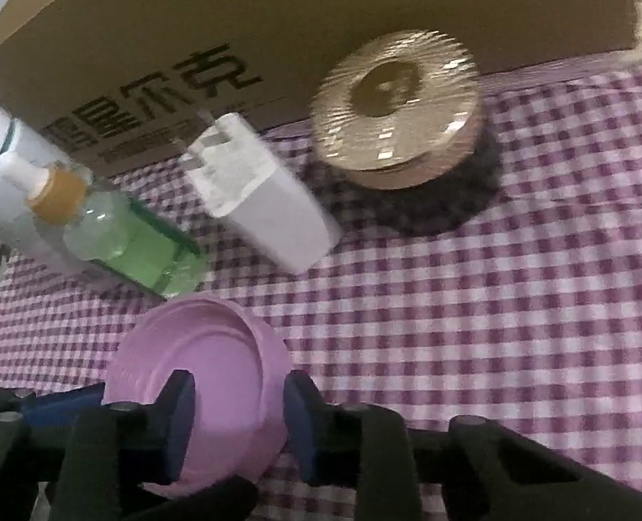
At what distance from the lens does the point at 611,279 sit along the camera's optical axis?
156mm

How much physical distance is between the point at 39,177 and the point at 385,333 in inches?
5.85

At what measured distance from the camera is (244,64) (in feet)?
0.702

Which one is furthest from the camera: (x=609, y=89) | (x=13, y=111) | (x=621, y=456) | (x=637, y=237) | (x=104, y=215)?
(x=13, y=111)

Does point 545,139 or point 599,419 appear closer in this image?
point 599,419

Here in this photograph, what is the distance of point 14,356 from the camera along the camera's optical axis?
312mm

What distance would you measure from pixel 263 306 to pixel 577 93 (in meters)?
0.159

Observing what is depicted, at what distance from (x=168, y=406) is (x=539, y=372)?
0.372ft

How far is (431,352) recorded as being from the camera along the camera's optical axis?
0.178 m

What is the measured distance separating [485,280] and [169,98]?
16.5 centimetres

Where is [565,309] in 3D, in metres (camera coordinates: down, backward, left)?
(0.016, -0.160, -0.080)

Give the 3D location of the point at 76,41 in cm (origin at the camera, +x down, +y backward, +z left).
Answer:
(-9.7, -19.9, 10.3)

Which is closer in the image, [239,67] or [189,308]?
[189,308]

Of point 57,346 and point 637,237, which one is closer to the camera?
point 637,237

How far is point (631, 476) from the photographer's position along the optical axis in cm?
12.9

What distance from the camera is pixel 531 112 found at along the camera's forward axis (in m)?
0.195

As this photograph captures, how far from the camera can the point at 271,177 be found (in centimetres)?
18.7

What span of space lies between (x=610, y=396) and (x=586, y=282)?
0.038 meters

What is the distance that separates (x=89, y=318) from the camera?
285 millimetres

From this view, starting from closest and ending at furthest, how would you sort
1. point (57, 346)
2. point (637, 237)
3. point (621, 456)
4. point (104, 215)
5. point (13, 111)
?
1. point (621, 456)
2. point (637, 237)
3. point (104, 215)
4. point (13, 111)
5. point (57, 346)

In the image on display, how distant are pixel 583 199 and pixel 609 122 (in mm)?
36

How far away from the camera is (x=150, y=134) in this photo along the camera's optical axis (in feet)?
0.883

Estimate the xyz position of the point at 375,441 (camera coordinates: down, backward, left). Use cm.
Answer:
(3.1, -8.9, -1.0)
